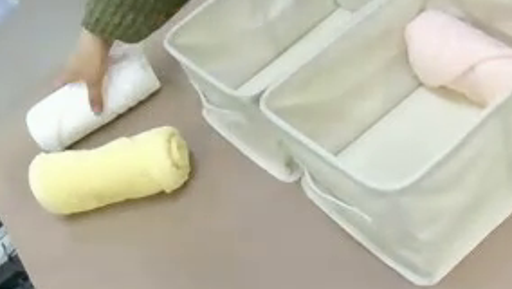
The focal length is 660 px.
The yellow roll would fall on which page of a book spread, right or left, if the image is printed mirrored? Right
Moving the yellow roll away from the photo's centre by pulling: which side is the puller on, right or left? Left
